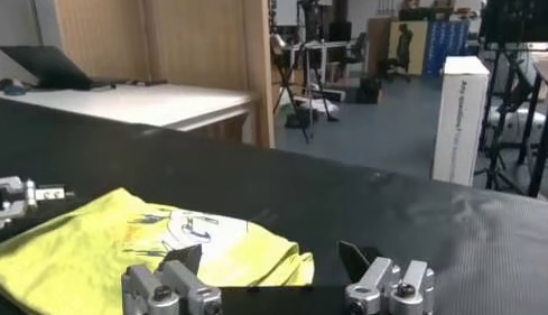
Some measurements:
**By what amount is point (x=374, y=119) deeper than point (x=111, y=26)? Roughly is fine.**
7 ft

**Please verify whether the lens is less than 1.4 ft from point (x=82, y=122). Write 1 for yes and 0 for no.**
0

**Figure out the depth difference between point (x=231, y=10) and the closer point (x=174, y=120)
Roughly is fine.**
2 ft

